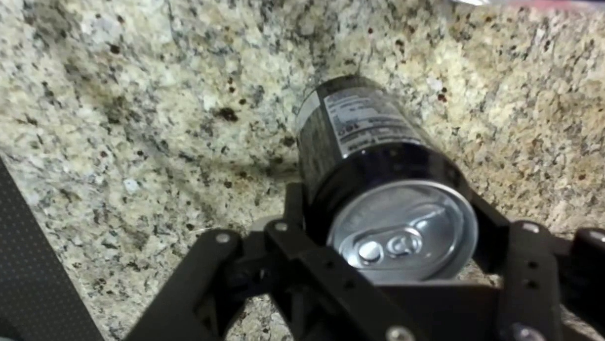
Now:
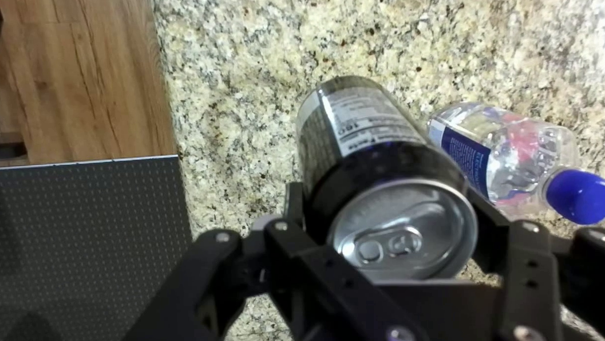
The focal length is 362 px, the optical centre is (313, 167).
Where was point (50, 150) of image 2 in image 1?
out of view
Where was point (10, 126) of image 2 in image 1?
out of view
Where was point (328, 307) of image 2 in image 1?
on the gripper
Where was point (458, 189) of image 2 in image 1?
moved
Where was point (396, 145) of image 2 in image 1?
moved
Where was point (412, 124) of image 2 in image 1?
moved
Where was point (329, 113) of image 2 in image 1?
moved
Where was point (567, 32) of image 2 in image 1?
out of view
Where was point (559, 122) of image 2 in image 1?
out of view
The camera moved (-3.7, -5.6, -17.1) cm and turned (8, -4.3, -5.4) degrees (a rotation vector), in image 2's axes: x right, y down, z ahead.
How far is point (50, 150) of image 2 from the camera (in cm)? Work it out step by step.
In image 1: out of view, so can't triangulate
Depth by eye ≈ 115.1 cm
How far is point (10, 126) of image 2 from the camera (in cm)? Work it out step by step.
In image 1: out of view, so can't triangulate
Depth by eye ≈ 111.3 cm
